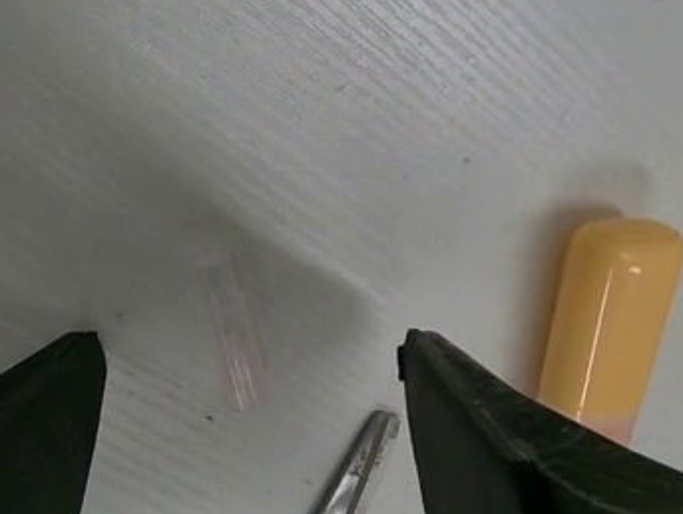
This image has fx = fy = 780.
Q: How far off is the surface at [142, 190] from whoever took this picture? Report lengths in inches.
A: 5.4 inches.
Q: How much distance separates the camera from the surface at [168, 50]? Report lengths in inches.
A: 5.1 inches.
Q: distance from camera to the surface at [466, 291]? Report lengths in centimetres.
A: 16.8 centimetres.
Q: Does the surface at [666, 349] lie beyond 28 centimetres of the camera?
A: No.
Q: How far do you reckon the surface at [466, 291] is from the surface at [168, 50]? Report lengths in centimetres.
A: 7.9 centimetres.
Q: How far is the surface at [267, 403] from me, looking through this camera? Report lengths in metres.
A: 0.163 metres.
